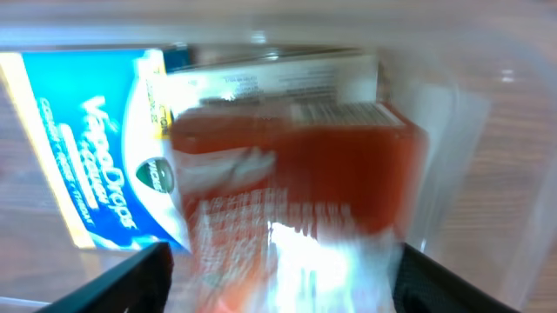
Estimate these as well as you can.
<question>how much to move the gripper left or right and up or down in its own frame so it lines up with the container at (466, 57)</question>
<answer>Right by 9.3 cm, up by 5.8 cm</answer>
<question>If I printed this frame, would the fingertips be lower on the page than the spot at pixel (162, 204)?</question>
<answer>Yes</answer>
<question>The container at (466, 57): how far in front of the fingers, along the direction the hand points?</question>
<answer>Around 7.3 cm</answer>
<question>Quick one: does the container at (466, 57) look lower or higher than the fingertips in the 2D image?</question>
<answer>Higher</answer>
